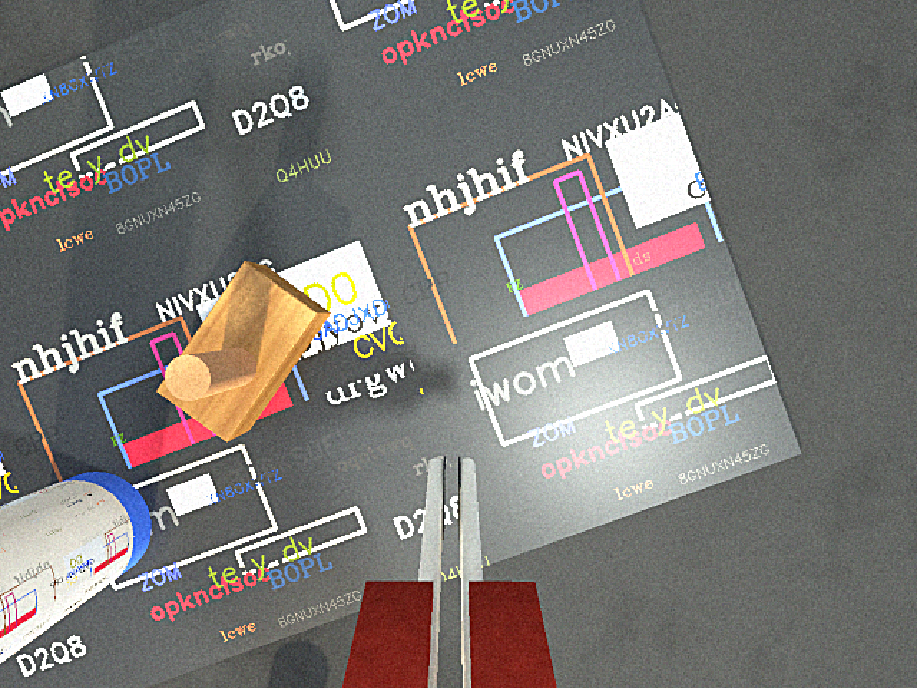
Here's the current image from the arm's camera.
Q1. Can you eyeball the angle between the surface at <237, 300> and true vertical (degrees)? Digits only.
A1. 90

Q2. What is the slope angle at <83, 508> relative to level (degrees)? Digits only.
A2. 90

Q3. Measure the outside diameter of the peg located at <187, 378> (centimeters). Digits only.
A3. 2

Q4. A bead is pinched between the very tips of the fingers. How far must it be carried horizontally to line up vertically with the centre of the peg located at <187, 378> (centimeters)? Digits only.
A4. 11

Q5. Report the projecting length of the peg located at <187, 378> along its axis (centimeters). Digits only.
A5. 4

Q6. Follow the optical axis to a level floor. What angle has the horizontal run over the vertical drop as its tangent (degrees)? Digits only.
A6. 4

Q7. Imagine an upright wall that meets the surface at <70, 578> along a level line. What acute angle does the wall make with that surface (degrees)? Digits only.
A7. 0

